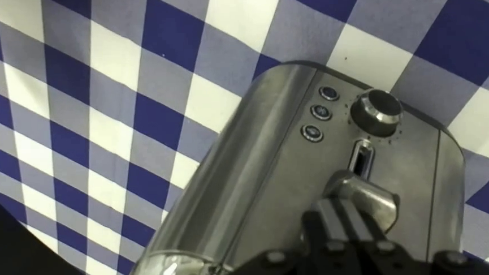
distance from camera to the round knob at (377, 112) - 223 millimeters
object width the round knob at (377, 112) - 26 millimeters
